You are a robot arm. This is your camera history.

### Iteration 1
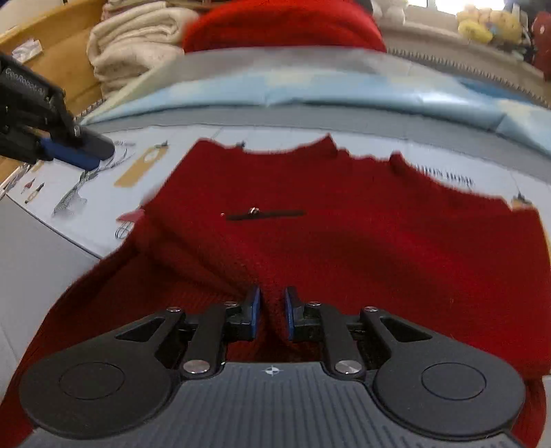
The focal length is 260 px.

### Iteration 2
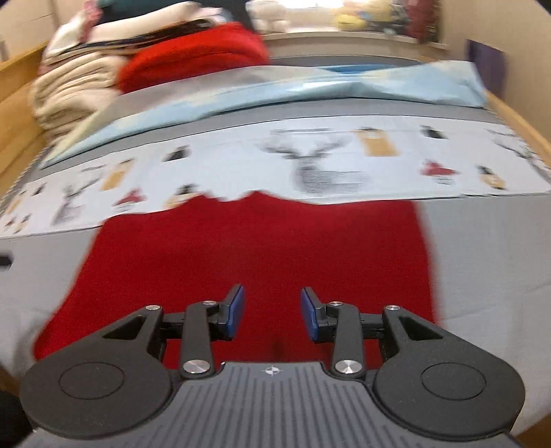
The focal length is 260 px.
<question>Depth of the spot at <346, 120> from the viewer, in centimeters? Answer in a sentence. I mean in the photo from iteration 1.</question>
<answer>The depth is 40.7 cm.</answer>
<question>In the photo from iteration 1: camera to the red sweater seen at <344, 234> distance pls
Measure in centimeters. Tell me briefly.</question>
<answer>Close to 19.8 cm.</answer>
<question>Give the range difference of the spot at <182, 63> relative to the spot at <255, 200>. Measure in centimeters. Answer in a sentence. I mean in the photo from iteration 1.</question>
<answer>The spot at <182, 63> is 32.9 cm farther back.</answer>
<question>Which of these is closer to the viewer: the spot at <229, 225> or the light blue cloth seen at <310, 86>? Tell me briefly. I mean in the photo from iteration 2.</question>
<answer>the spot at <229, 225></answer>
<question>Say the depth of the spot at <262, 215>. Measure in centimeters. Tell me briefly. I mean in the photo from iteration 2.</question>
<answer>Looks like 36.7 cm.</answer>
